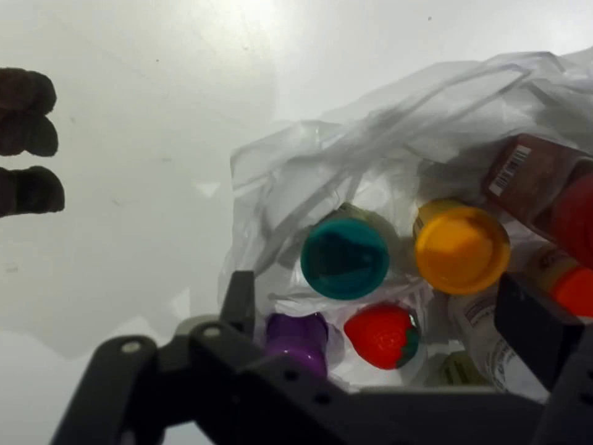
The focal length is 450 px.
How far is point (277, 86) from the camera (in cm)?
28.6
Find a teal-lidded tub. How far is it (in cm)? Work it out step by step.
Pixel: (344, 260)
Edge pixels: (300, 258), (389, 258)
Apparent span = 389 − 300 = 89 px
True span ≈ 5.1 cm
Distance = focal length × true span ÷ apparent span = 450 × 5.1 ÷ 89 = 25.8 cm
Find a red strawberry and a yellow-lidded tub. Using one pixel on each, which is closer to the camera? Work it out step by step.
Red strawberry: at (382, 337), depth ≈ 28.9 cm
Yellow-lidded tub: at (463, 250), depth ≈ 25.1 cm
Comparison: 25.1 < 28.9
Closer: yellow-lidded tub
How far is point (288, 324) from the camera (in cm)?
31.0
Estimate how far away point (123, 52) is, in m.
0.289
